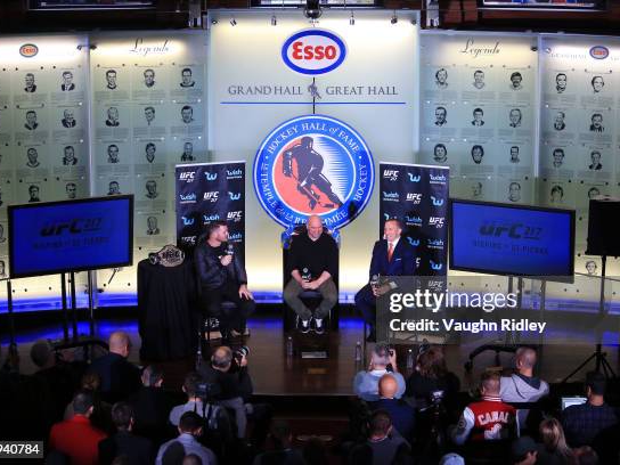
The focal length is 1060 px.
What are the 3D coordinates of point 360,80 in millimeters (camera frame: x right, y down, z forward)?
(589, -1766, 12279)

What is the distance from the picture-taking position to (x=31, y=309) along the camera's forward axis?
1231 cm

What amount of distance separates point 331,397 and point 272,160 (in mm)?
3723

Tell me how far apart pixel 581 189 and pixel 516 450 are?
6.16m

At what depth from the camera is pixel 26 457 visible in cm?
723

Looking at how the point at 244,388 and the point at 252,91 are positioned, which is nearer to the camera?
the point at 244,388

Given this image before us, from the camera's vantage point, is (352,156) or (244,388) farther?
(352,156)

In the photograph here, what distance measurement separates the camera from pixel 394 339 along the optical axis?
1087 cm

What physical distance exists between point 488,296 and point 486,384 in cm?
355

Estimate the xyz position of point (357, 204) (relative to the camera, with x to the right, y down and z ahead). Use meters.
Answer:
(0.56, -0.33, 12.41)

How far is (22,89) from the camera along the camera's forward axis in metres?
12.2

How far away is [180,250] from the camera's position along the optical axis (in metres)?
11.0

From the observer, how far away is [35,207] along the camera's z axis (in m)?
10.5

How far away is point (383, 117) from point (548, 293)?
112 inches

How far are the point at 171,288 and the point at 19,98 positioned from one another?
3.25m

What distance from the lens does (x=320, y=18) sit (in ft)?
39.9

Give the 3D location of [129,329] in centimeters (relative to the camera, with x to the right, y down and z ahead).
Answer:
(-206, 111, 1205)

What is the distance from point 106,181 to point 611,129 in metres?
5.95

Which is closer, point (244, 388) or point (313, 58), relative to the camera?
point (244, 388)

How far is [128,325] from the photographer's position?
12273mm

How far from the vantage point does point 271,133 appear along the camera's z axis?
40.4 ft
